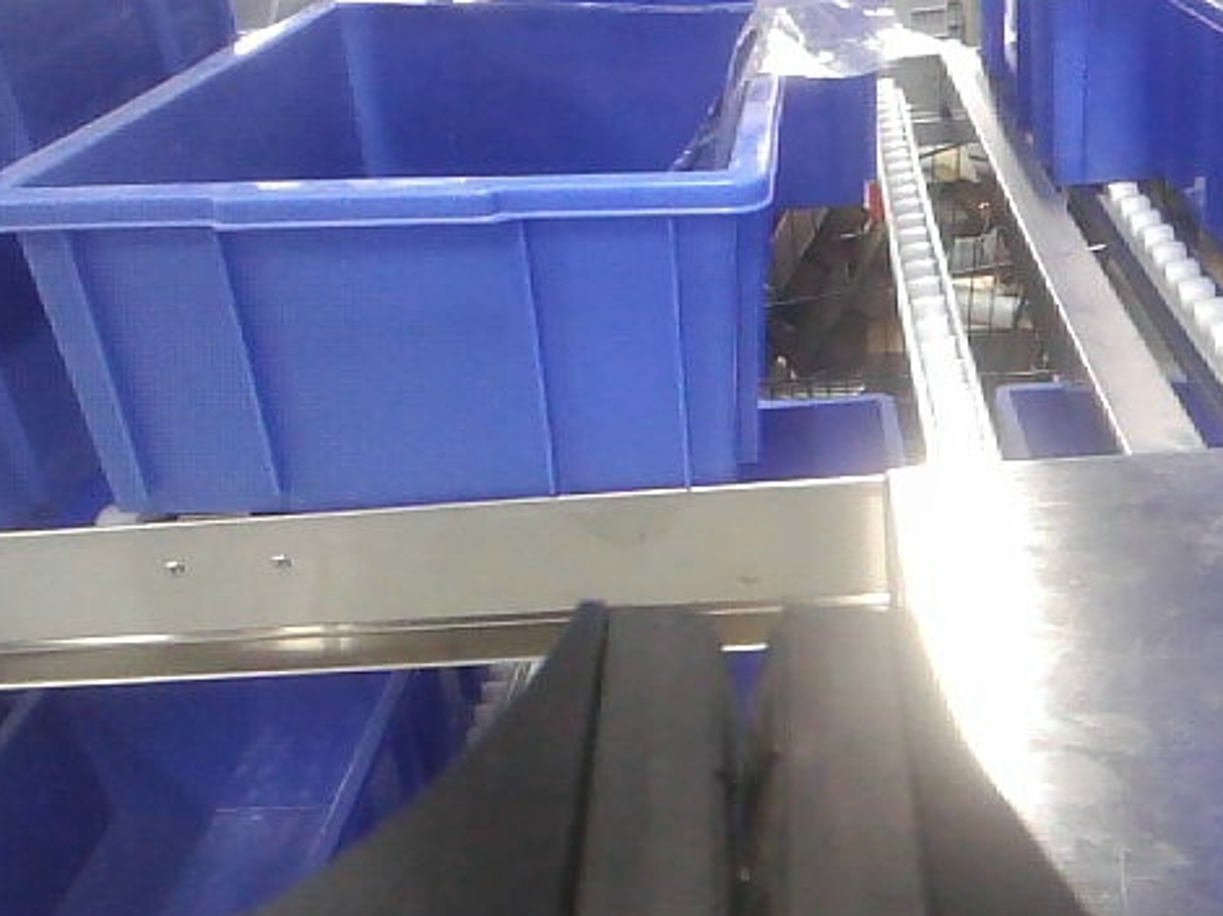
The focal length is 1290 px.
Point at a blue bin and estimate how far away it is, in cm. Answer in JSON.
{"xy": [399, 256], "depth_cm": 56.1}
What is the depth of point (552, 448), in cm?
60.8
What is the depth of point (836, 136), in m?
1.01
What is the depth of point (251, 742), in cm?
116.4
